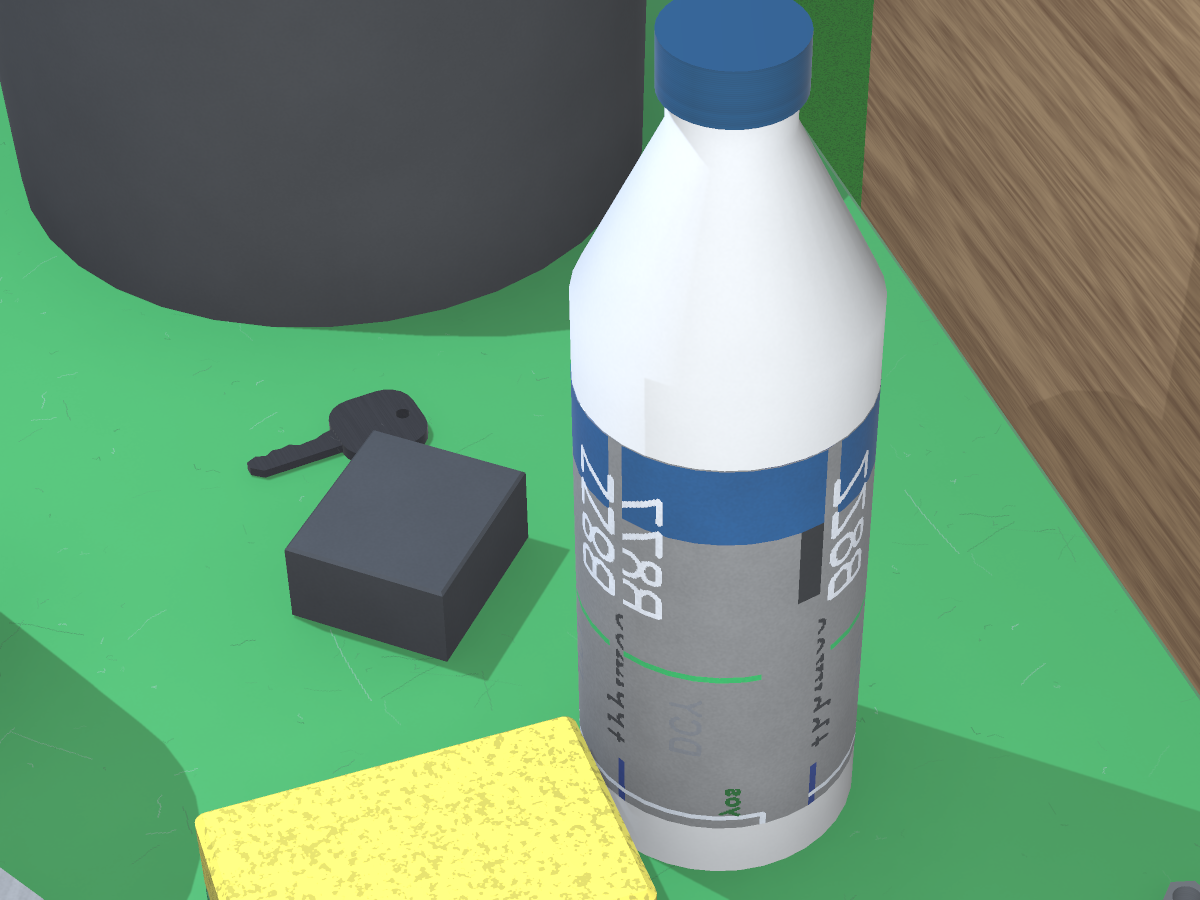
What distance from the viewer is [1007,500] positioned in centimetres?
71.6

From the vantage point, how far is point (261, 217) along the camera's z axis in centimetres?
74.9

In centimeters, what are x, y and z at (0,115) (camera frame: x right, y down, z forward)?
(-19.0, -10.6, 85.8)

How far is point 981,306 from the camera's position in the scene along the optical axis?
1306 mm

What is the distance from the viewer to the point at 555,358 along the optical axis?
0.763 metres

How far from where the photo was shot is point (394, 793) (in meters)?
0.603

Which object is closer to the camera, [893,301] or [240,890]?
[240,890]

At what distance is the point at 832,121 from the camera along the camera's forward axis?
2469mm

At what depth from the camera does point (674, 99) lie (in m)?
0.510

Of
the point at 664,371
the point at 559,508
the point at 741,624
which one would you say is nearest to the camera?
the point at 664,371

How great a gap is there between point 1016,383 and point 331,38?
2.101ft

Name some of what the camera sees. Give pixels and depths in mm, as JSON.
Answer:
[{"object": "bottle", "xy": [725, 455], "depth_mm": 539}]

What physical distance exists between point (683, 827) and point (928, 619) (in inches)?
4.06

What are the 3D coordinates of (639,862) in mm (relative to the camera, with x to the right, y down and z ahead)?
(9, 90, 588)

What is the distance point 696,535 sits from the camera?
21.81 inches

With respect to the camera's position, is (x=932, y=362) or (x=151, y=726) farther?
(x=932, y=362)

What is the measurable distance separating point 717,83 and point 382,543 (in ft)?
0.680

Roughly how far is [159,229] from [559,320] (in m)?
0.116
